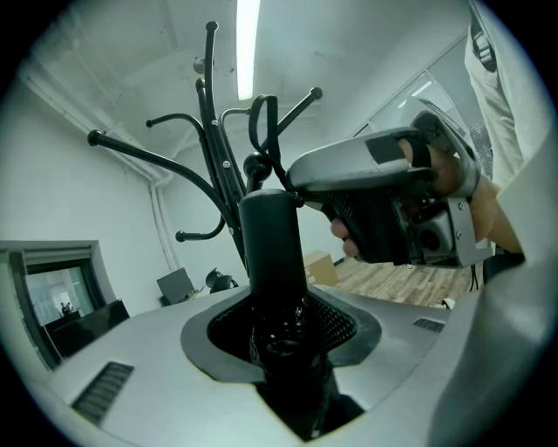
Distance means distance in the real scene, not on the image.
the spot at (252, 204) to the spot at (191, 230) straight line - 252 centimetres.
the spot at (328, 106) to the spot at (178, 128) straight line - 330 centimetres.
the spot at (286, 111) to the spot at (320, 102) straight line - 96 centimetres.
the spot at (320, 102) distance from lens - 252 centimetres.
measured depth of the spot at (178, 128) - 180 centimetres.
depth margin the spot at (348, 269) over the spot at (252, 204) - 225 centimetres.
camera depth of the spot at (286, 111) - 248 centimetres.
